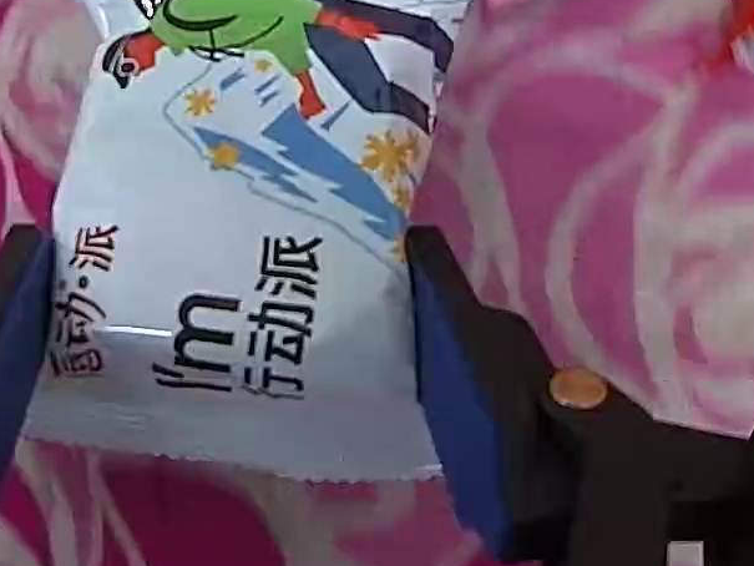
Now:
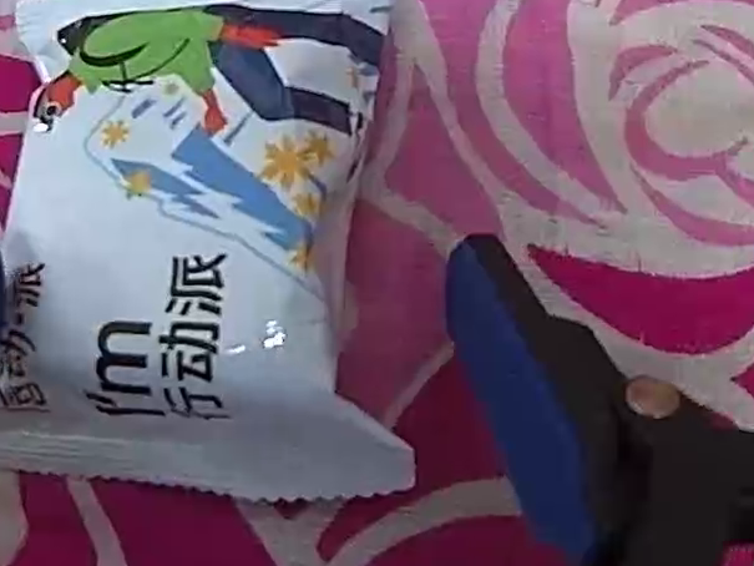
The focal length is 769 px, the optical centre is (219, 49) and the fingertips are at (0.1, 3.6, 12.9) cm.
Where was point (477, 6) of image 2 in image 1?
[553, 192]
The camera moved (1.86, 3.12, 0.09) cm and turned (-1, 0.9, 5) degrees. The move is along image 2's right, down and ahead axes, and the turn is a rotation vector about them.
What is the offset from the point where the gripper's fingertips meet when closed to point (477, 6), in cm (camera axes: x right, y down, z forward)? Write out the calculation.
Same point in image 1: (553, 192)
Lens distortion: too large to triangulate
Estimated depth ≈ 15.2 cm
Right of the camera ≈ 5.3 cm
Down from the camera ≈ -0.9 cm
Offset = (right, down, depth) - fingertips = (5.3, -0.9, 15.2) - (0.1, 3.6, 12.9) = (5.2, -4.5, 2.3) cm
Is that point where the fingertips would close? no
